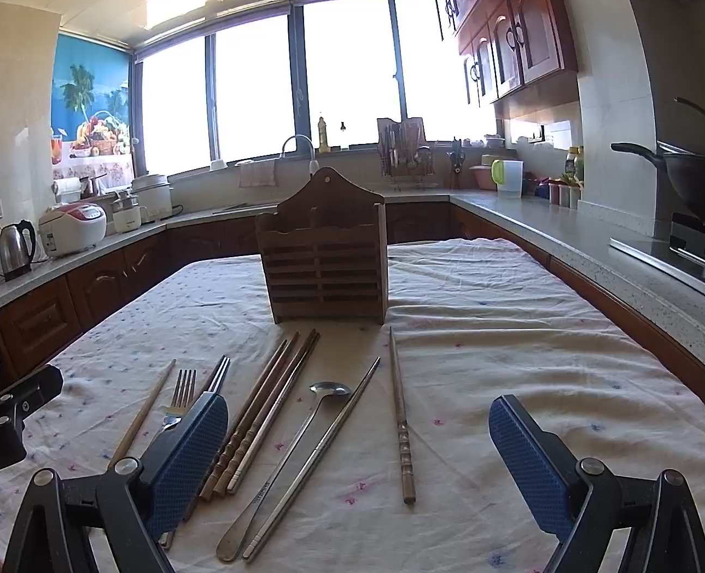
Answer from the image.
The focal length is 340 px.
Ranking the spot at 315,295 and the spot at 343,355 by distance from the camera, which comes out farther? the spot at 315,295
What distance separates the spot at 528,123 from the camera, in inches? 61.0 inches
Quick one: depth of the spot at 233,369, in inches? 12.5 inches
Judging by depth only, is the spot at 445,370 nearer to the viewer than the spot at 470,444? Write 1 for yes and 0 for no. 0
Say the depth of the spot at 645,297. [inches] 10.9 inches
